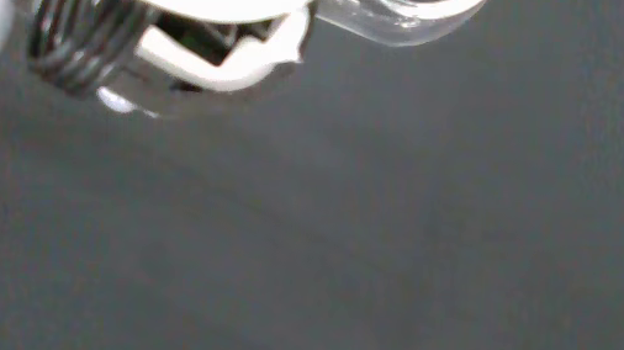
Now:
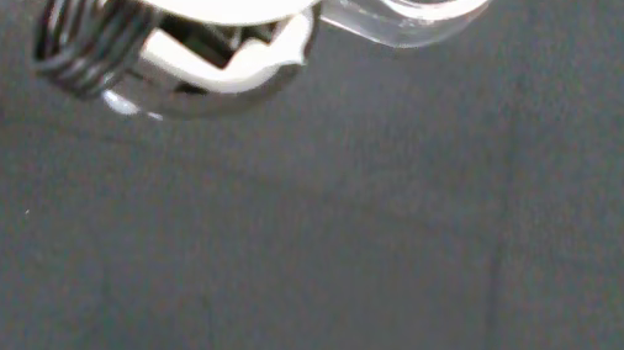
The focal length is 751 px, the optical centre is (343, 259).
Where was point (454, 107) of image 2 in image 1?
[412, 193]
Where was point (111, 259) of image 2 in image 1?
[172, 253]
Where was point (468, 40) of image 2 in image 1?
[428, 147]
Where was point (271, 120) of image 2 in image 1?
[291, 176]
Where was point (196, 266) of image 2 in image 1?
[228, 270]
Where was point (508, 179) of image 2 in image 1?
[438, 251]
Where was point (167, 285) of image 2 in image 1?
[207, 279]
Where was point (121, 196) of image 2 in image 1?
[184, 210]
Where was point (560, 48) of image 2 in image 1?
[486, 167]
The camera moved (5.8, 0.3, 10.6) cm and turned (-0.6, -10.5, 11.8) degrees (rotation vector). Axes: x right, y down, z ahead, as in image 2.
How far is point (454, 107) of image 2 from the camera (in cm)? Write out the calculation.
Match in image 1: (412, 193)
Lens distortion: small
With the camera's turn undone = (412, 193) rotated by (0.6, 10.5, -11.8) degrees = (537, 155)
Shift in x = 537 - 454 = 83 px
Pixels from centre = 537 - 343 = 194 px
Depth = (focal length * move right - pixels from centre * move ahead) / shift = (751 * 5.8 - 194 * 10.6) / 83 = (4355.8 - 2056.4) / 83 = 2299.4 / 83 = 27.7 cm
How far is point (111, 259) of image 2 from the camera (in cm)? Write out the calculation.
Match in image 1: (172, 253)
Lens distortion: small
With the camera's turn undone = (172, 253) rotated by (0.6, 10.5, -11.8) degrees = (313, 266)
Shift in x = 313 - 111 = 202 px
Pixels from centre = 313 - 343 = -30 px
Depth = (focal length * move right - pixels from centre * move ahead) / shift = (751 * 5.8 - (-30) * 10.6) / 202 = (4355.8 - (-318)) / 202 = 4673.8 / 202 = 23.1 cm
